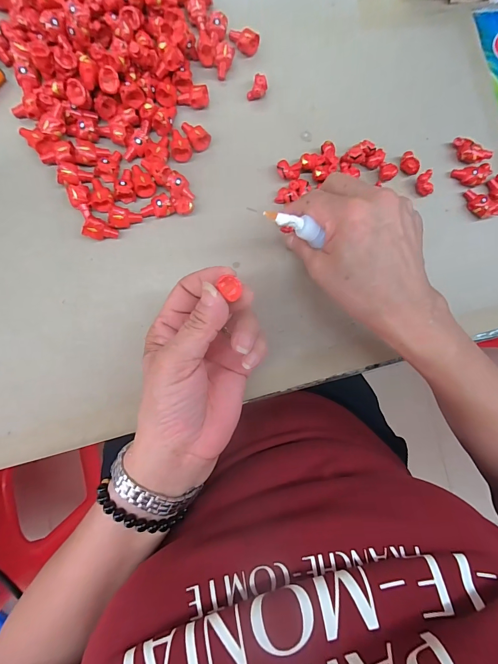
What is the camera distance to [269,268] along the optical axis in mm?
288

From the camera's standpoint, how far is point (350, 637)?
0.528ft

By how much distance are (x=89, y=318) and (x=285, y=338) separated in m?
0.16

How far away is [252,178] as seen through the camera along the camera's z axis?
290mm

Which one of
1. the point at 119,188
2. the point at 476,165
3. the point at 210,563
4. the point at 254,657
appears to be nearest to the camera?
the point at 254,657

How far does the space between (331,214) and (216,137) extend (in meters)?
0.14

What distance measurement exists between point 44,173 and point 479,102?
16.26 inches

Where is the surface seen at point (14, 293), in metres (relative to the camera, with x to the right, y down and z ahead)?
(-0.179, -0.030, 0.253)

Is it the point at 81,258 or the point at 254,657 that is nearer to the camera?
the point at 254,657

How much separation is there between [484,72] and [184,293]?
0.38 metres

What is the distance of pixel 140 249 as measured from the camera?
0.901 ft

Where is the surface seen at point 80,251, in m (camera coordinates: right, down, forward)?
(-0.135, -0.064, 0.265)

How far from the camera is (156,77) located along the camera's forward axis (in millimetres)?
274

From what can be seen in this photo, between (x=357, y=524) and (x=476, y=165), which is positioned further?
(x=476, y=165)

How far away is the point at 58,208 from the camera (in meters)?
0.26

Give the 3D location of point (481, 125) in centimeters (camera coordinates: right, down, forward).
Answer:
(23.3, -20.7, 33.2)

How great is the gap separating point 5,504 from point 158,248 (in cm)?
52.4

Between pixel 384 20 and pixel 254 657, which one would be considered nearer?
pixel 254 657

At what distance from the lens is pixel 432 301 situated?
227mm

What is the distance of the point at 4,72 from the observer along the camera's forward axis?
25.9 cm

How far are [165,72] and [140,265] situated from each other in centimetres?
16.1

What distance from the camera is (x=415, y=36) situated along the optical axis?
0.33 metres

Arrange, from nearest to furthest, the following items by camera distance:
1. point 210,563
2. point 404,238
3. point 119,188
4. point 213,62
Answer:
point 210,563
point 404,238
point 119,188
point 213,62
